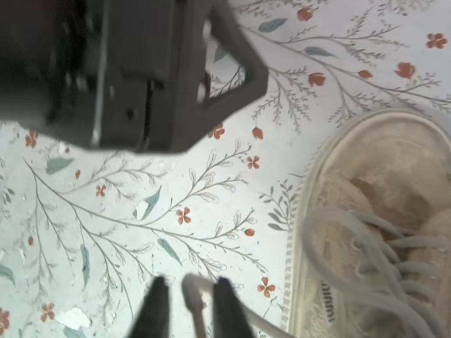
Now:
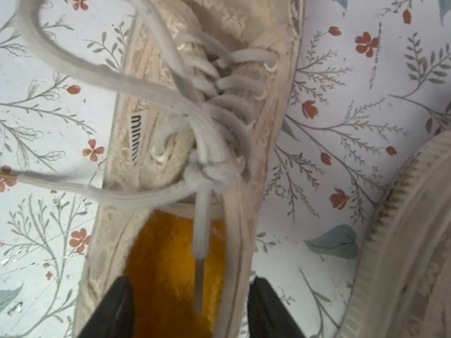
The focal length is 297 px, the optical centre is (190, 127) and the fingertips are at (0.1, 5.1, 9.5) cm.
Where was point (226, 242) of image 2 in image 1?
out of view
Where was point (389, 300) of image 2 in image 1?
out of view
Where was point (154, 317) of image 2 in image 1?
out of view
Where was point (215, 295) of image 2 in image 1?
out of view
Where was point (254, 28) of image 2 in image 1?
[416, 205]
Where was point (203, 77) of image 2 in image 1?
[386, 260]
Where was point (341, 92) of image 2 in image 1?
out of view
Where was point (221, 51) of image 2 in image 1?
[395, 234]
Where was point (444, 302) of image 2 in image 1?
out of view
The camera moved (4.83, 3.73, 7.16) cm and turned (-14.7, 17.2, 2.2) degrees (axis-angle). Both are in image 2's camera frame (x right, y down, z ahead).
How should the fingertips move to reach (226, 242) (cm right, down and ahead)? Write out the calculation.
In image 1: out of view, so can't triangulate
Depth by eye ≈ 10.2 cm
Right of the camera ≈ 1.2 cm
Down from the camera ≈ 3.7 cm
Offset = (right, down, depth) − fingertips = (1.2, 3.7, 10.2) − (0.1, 5.1, 9.5) = (1.1, -1.4, 0.7) cm
If I closed now, would that point be between the fingertips? maybe
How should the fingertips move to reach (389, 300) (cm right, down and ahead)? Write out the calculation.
In image 1: out of view, so can't triangulate
Depth by eye ≈ 14.8 cm
Right of the camera ≈ 9.9 cm
Down from the camera ≈ 8.1 cm
Offset = (right, down, depth) − fingertips = (9.9, 8.1, 14.8) − (0.1, 5.1, 9.5) = (9.8, 3.0, 5.3) cm
If I closed now, would that point be between the fingertips? no
